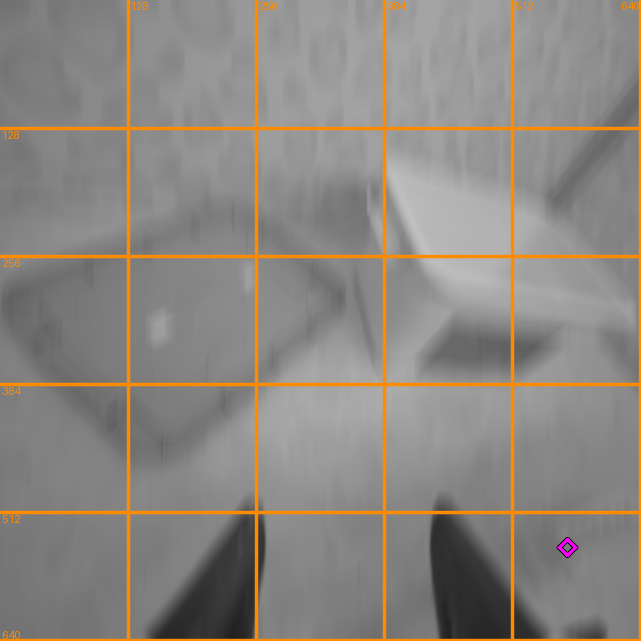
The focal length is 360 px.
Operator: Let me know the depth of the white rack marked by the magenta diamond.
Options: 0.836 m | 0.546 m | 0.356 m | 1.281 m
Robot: 0.356 m
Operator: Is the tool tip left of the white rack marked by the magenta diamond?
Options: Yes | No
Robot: Yes
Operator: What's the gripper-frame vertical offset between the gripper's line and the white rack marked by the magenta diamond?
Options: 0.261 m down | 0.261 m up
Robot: 0.261 m down
